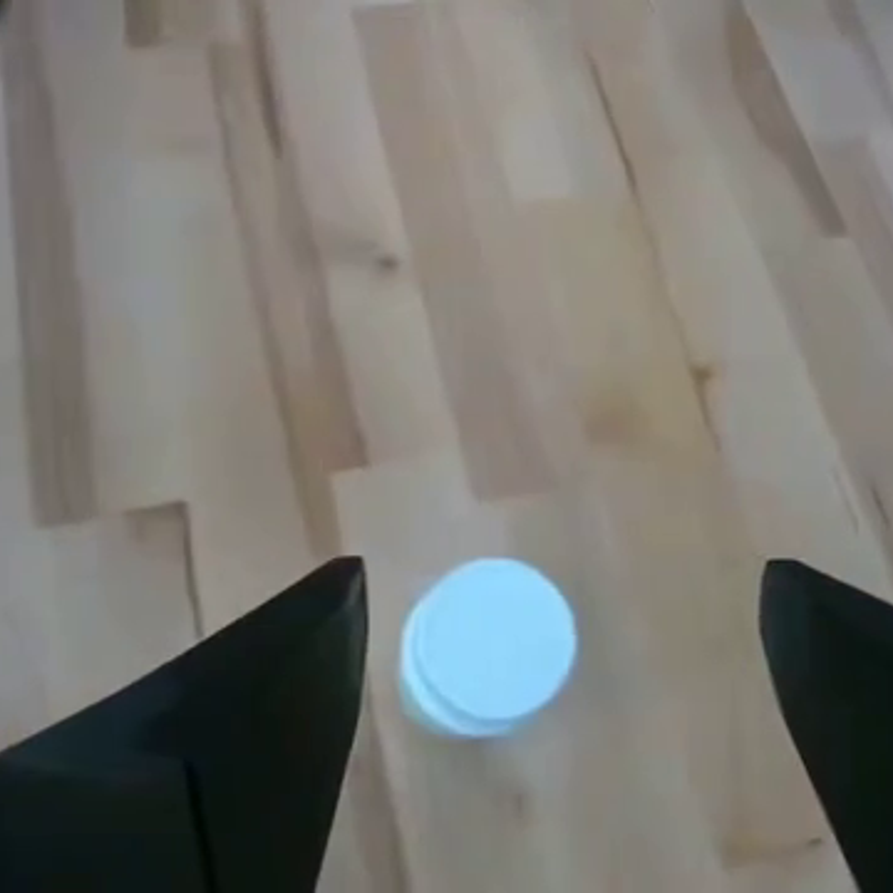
How far in front of the end effector tip, along its axis, is the lone white pill bottle seen at 489,648, in centimetres? Digits only. -> 5.4
the move, not forward, that aims the claw at the lone white pill bottle seen at 489,648, in centimetres? -> left: 1.2, then down: 4.5
